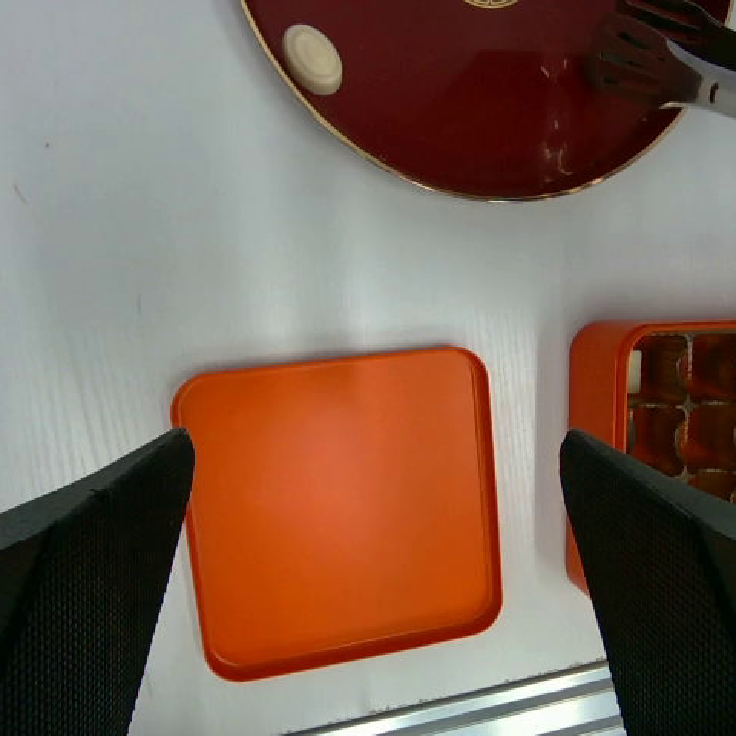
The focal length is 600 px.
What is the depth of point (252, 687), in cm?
36.5
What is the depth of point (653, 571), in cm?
10.0
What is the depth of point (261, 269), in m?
0.340
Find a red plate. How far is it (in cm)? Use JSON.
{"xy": [471, 100], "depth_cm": 35.2}
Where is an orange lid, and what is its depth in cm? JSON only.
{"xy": [342, 514], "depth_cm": 36.4}
